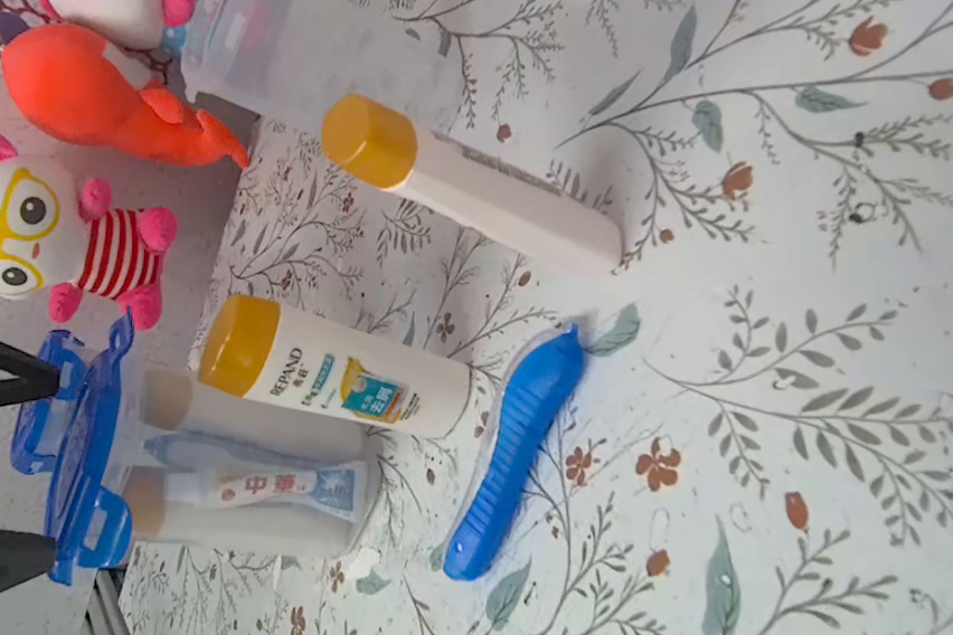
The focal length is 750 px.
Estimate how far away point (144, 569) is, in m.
0.686
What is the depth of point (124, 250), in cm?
70.8
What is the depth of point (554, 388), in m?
0.292
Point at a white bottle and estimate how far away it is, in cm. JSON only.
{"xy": [406, 160], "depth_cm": 24.1}
